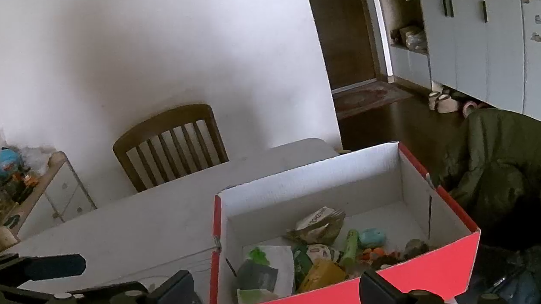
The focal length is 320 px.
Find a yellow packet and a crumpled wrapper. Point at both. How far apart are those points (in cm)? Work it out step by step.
Yellow packet: at (321, 275), depth ≈ 35.2 cm
Crumpled wrapper: at (317, 224), depth ≈ 42.8 cm
Gap across the image ≈ 5.2 cm
Depth gap = 42.8 − 35.2 = 7.6 cm
Total distance = √(gap across the image² + depth gap²) = √(5.2² + 7.6²) = 9.2 cm
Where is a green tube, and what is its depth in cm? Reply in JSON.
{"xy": [350, 245], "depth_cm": 41.1}
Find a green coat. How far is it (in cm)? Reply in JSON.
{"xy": [539, 187], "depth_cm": 48.7}
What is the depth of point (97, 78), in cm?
114.8
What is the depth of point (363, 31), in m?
2.814
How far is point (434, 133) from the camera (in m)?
2.055
